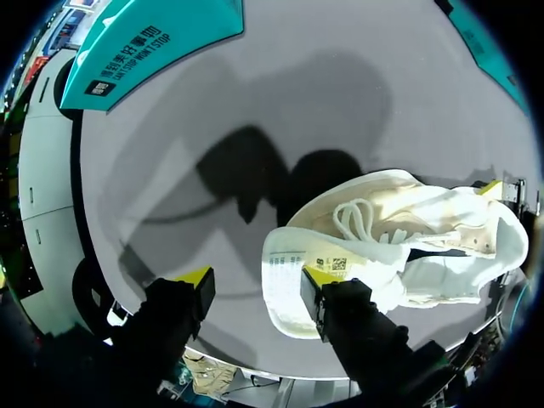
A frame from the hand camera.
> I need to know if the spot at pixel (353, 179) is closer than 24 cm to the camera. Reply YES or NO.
YES
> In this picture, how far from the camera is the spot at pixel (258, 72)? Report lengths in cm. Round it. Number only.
16
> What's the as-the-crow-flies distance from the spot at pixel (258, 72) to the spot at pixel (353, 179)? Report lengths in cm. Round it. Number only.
15
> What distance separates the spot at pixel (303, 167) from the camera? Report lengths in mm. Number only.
174
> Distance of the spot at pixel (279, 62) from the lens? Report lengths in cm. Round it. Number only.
15
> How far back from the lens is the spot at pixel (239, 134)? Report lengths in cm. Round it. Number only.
19
